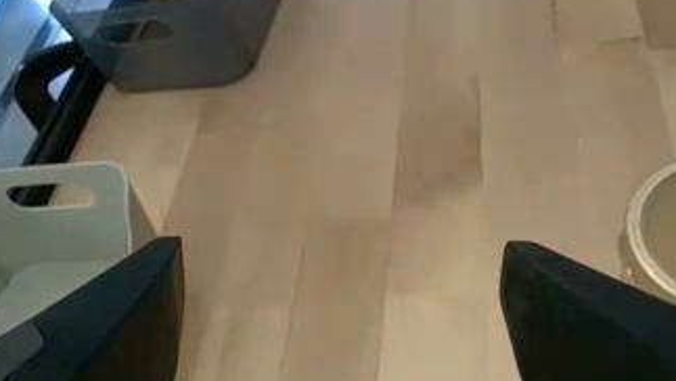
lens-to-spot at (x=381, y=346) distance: 12.8 inches.
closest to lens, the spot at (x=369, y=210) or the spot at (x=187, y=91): The spot at (x=369, y=210).
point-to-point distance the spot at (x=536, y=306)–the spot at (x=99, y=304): 2.3 inches.
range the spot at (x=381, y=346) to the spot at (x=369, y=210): 3.2 inches.
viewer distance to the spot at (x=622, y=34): 16.4 inches.
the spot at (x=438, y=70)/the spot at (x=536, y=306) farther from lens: The spot at (x=438, y=70).
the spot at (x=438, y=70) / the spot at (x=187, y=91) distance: 7.2 inches.
